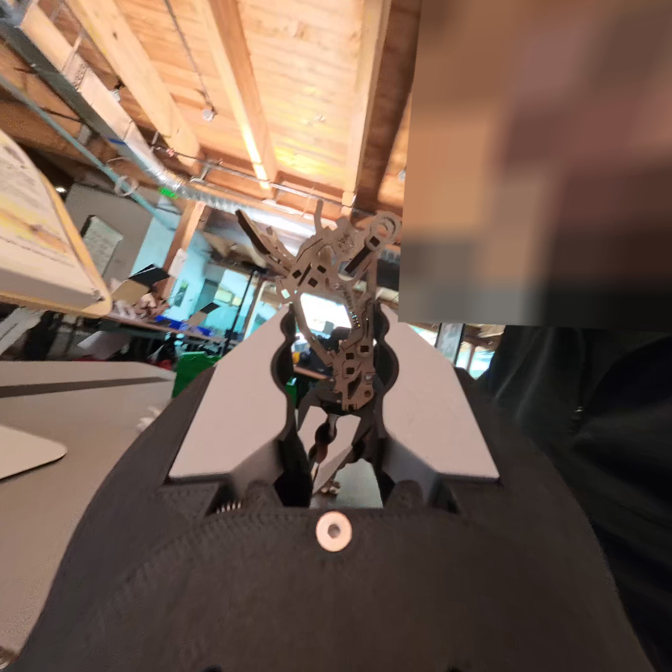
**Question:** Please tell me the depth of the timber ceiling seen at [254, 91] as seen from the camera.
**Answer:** 2.99 m

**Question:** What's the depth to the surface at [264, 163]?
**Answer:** 3.74 m

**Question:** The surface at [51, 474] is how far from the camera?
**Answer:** 0.27 m

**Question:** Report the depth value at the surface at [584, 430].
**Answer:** 0.26 m

